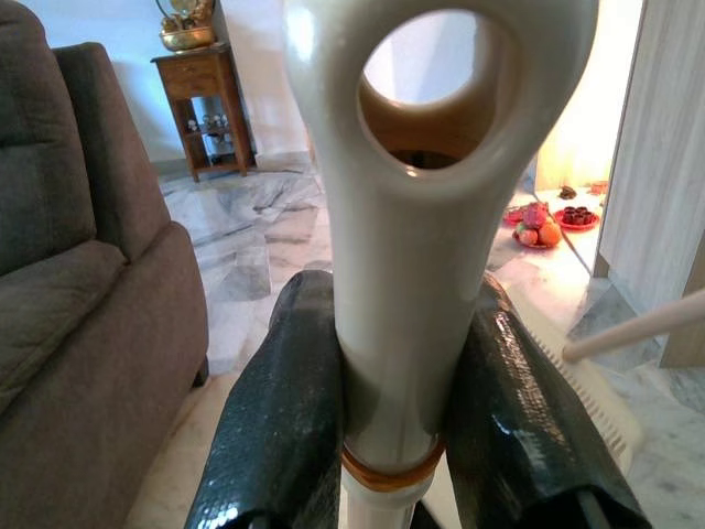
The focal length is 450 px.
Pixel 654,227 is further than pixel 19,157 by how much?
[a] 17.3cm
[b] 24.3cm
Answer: [b]
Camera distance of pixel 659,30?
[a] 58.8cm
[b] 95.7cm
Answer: [b]
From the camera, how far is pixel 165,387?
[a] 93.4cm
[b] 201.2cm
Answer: [a]
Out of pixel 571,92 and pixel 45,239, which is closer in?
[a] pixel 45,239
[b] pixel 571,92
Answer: [b]
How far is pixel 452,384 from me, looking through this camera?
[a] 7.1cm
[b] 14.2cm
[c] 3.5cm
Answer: [a]
